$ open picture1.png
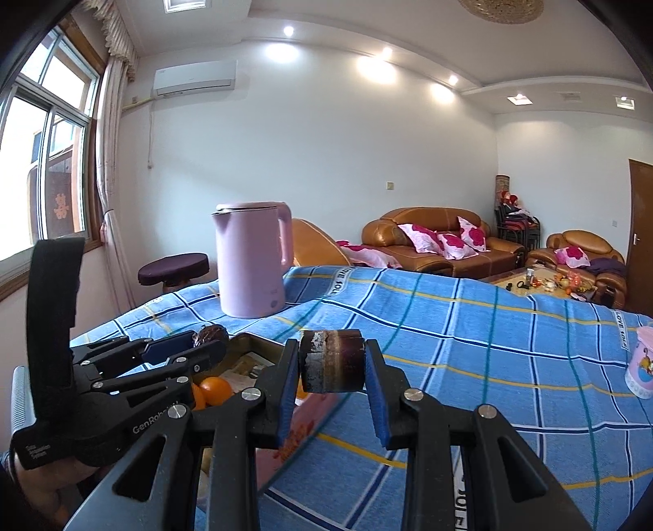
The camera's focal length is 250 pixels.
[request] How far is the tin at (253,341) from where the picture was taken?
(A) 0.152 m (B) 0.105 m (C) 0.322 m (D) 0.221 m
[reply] (C) 0.322 m
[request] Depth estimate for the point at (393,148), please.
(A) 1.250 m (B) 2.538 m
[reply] (B) 2.538 m
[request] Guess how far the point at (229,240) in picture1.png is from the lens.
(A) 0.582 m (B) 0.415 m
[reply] (B) 0.415 m
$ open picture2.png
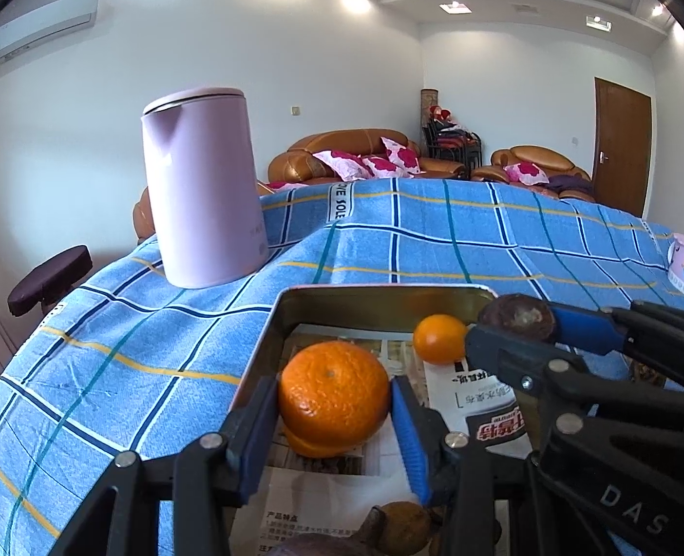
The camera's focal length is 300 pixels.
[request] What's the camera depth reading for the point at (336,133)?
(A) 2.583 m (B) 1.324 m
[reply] (A) 2.583 m
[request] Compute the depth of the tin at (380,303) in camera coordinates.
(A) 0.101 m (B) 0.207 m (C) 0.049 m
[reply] (B) 0.207 m
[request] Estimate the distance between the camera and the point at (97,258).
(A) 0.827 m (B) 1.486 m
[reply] (B) 1.486 m
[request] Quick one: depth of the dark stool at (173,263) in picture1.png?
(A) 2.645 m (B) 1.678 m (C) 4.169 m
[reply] (B) 1.678 m
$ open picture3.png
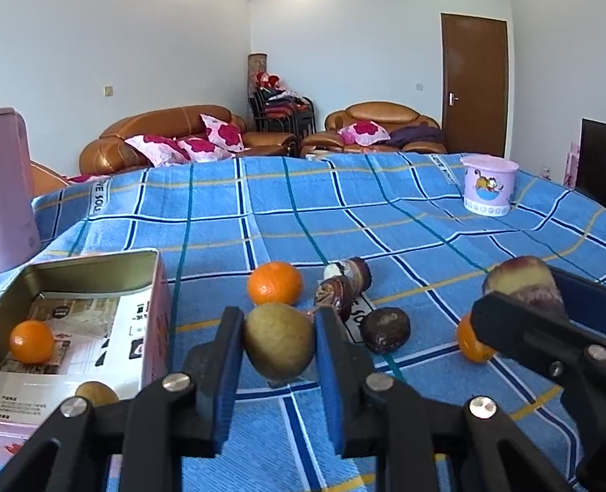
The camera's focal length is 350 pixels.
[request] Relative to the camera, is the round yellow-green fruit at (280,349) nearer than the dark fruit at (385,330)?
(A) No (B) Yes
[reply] (B) Yes
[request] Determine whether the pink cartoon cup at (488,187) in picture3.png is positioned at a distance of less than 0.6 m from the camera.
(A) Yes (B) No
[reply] (A) Yes
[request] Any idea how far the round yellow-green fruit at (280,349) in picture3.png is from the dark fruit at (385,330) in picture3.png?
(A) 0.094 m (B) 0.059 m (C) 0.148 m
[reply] (C) 0.148 m
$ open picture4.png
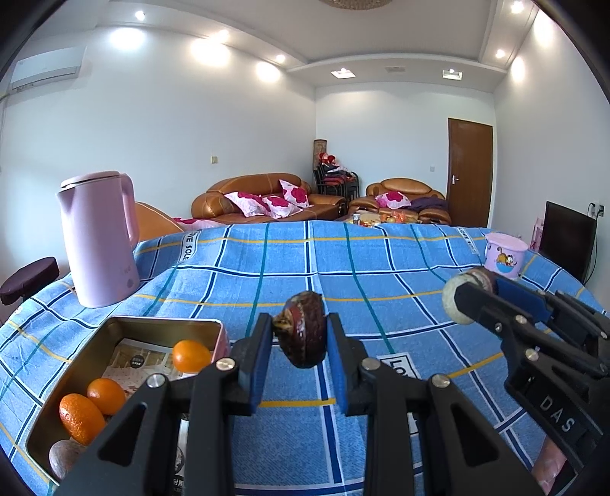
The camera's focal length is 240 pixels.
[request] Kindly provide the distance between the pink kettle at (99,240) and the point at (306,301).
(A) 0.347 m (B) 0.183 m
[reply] (A) 0.347 m
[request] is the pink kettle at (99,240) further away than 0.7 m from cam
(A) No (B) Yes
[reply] (A) No
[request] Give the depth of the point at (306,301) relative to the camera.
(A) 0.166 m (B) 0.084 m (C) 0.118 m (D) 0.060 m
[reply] (C) 0.118 m
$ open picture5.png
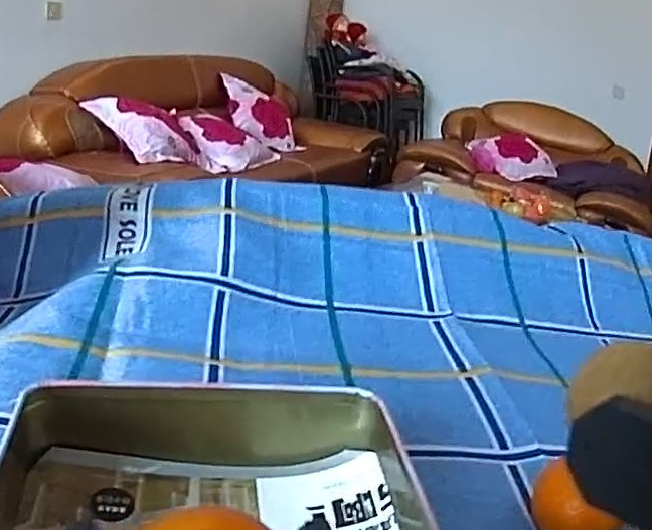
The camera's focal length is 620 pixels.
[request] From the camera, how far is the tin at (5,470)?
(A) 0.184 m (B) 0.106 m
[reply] (A) 0.184 m
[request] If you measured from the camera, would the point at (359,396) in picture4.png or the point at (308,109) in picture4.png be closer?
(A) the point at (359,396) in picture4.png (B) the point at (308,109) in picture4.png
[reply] (A) the point at (359,396) in picture4.png
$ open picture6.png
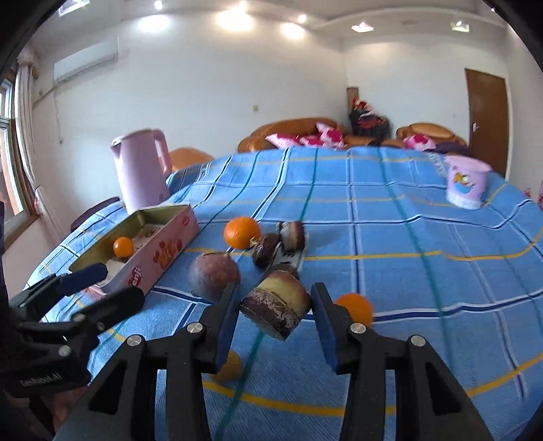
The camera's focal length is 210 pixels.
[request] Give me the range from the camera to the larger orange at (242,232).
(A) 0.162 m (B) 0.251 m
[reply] (B) 0.251 m
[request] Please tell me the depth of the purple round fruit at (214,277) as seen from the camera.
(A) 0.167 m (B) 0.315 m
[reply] (A) 0.167 m
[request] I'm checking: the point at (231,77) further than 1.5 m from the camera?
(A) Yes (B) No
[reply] (A) Yes
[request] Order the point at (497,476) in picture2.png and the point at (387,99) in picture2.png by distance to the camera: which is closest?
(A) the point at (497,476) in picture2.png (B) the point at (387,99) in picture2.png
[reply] (A) the point at (497,476) in picture2.png
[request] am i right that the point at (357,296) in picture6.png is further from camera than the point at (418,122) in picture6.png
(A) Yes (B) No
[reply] (B) No
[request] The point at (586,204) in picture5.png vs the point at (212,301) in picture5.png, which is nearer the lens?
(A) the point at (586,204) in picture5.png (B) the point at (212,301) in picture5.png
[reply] (B) the point at (212,301) in picture5.png
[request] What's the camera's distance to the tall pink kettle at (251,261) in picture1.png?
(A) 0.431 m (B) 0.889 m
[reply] (A) 0.431 m
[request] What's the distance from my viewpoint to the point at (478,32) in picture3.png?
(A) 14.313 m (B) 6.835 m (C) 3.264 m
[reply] (C) 3.264 m
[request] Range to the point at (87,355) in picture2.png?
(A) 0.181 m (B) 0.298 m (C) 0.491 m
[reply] (A) 0.181 m
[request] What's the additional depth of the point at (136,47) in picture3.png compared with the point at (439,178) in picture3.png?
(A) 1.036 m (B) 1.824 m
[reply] (B) 1.824 m
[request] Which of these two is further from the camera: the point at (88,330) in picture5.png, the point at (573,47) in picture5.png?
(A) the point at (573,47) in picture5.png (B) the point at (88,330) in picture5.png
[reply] (A) the point at (573,47) in picture5.png
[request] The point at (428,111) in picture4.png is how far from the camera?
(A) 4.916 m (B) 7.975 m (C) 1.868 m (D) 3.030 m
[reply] (D) 3.030 m
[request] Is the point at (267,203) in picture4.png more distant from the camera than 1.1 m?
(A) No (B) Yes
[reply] (B) Yes
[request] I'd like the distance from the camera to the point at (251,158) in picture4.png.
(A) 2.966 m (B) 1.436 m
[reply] (A) 2.966 m
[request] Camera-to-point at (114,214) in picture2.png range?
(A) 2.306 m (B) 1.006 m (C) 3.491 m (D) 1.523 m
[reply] (D) 1.523 m
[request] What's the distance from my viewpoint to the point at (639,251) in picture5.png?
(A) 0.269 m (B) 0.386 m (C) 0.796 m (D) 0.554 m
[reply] (D) 0.554 m
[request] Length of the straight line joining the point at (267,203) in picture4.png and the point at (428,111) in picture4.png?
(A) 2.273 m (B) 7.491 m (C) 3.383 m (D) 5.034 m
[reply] (C) 3.383 m
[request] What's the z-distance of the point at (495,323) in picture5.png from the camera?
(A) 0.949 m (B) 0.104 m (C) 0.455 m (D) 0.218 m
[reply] (C) 0.455 m
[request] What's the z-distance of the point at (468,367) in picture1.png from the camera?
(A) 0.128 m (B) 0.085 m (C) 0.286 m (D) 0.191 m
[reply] (C) 0.286 m
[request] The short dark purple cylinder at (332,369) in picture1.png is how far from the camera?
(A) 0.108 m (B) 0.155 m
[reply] (A) 0.108 m
